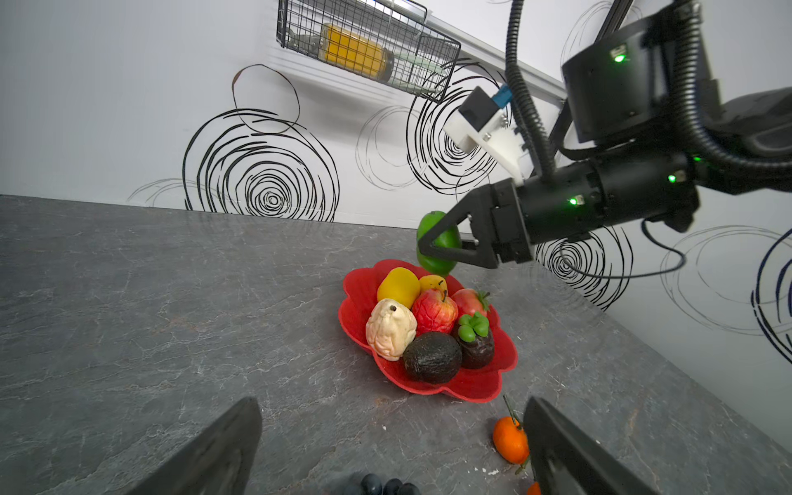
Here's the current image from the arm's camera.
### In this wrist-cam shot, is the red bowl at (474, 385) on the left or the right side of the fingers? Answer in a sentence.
The red bowl at (474, 385) is positioned to the gripper's right.

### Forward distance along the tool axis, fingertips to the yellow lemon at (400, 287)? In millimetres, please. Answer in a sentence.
The approach-axis offset between the TCP and the yellow lemon at (400, 287) is 282 millimetres.

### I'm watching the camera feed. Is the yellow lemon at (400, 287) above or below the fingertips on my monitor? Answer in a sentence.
The yellow lemon at (400, 287) appears above the fingertips in the camera image.

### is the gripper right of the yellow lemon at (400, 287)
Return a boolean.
false

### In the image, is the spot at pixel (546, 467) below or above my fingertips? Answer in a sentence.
In the image, the spot at pixel (546, 467) is below the fingertips.

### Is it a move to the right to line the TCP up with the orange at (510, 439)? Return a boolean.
true

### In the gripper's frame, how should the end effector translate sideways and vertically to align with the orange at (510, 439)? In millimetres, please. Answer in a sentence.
The alignment correction needed for the orange at (510, 439) in the tool frame is 126 millimetres right and 209 millimetres down.

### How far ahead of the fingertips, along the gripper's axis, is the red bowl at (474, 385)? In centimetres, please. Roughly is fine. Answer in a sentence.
Counting only the direction the gripper points, the red bowl at (474, 385) is ahead of the jaw tips by 17 centimetres.

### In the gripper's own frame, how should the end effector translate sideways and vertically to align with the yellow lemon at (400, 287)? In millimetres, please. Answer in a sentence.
To line the gripper up with the yellow lemon at (400, 287) in its own frame, it should move 14 millimetres right and 140 millimetres down.

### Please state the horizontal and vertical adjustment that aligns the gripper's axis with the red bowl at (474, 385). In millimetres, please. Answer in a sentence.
To center the red bowl at (474, 385) on the tool axis, the gripper moves 101 millimetres right and 199 millimetres down.

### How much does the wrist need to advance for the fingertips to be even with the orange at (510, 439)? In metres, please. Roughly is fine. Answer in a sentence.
Measured along the approach axis, the fingertips are short of the orange at (510, 439) by 0.12 metres.

